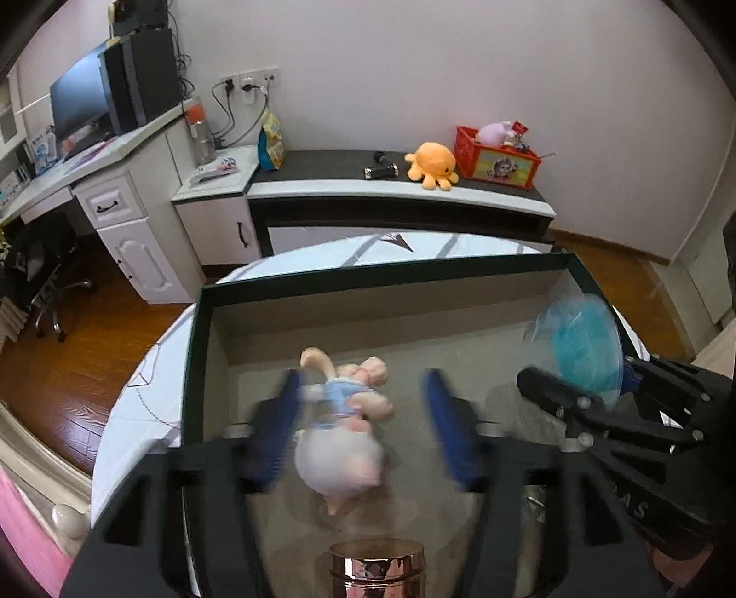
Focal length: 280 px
Depth check: which is nearer the camera, the surface at (291, 408) or the surface at (421, 373)? Answer in JSON.
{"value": "surface at (291, 408)"}
Find the distance between the surface at (211, 234) and the camera. Report lengths in mm. Answer in JSON.
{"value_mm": 954}
Judge whether the surface at (265, 337) lies more than 80mm away from the camera. Answer in JSON.
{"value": true}
How far apart, point to point, are the surface at (585, 285) and the surface at (265, 337) in mm? Answer in JSON.
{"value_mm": 247}
what is distance of the surface at (469, 346) to the camera
Report lengths in mm. Answer in JSON.
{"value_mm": 192}
Which is farther away in this picture, the surface at (304, 123) or the surface at (585, 285)? Answer in JSON.
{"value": "surface at (304, 123)"}
How far apart are the surface at (211, 234) and the surface at (304, 123) in real space, point to point in mm? Answer in JSON.
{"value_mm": 580}
